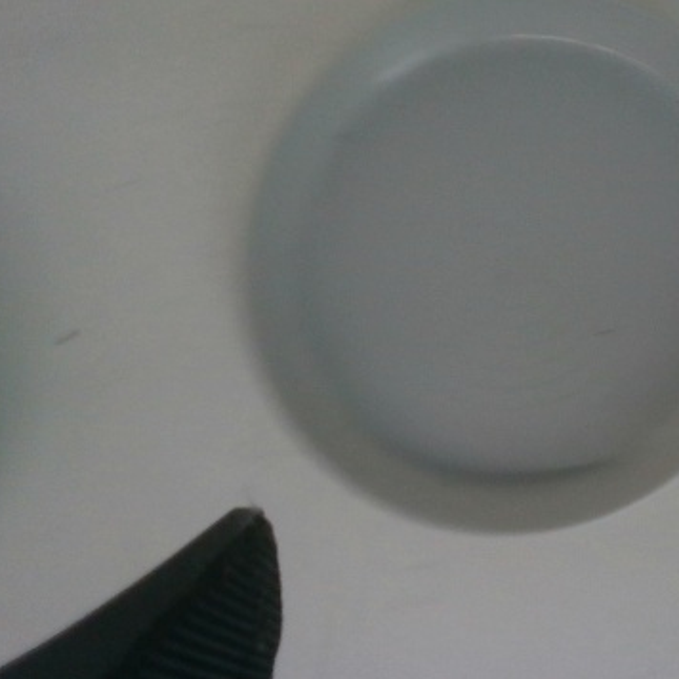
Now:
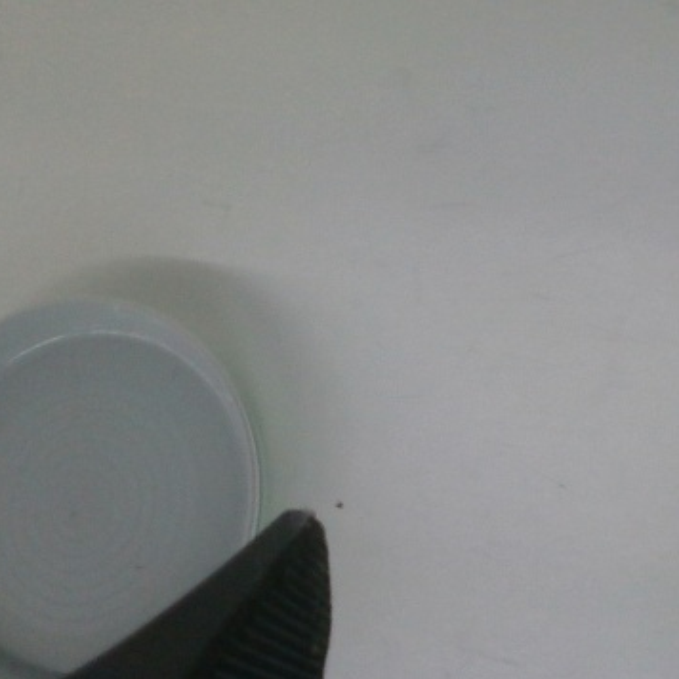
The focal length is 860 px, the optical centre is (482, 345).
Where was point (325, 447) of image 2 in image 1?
[9, 284]
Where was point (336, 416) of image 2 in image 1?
[13, 245]
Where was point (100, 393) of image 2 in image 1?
out of view
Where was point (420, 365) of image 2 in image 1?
[98, 158]
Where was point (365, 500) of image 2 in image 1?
[71, 330]
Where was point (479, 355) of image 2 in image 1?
[164, 127]
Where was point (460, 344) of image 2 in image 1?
[139, 121]
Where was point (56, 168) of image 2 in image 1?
out of view
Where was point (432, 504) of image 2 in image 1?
[150, 309]
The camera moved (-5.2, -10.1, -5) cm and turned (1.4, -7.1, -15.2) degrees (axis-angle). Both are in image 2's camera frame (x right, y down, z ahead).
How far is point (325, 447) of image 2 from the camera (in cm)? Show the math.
Match in image 1: (9, 284)
Lens distortion: small
Corrected for the turn = (9, 284) rotated by (-1.4, 7.1, 15.2) degrees = (167, 206)
Shift in y = 206 - 447 = -241 px
Pixels from centre = 206 - 345 = -139 px
Depth = (focal length · move down - pixels from centre · move ahead) / shift = (860 · (-10.1) - (-139) · (-5)) / (-241) = (-8686 - 695) / (-241) = -9381 / (-241) = 38.9 cm
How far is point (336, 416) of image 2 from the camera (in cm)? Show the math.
Match in image 1: (13, 245)
Lens distortion: small
Corrected for the turn = (13, 245) rotated by (-1.4, 7.1, 15.2) degrees = (180, 172)
Shift in y = 172 - 416 = -244 px
Pixels from centre = 172 - 345 = -173 px
Depth = (focal length · move down - pixels from centre · move ahead) / shift = (860 · (-10.1) - (-173) · (-5)) / (-244) = (-8686 - 865) / (-244) = -9551 / (-244) = 39.1 cm
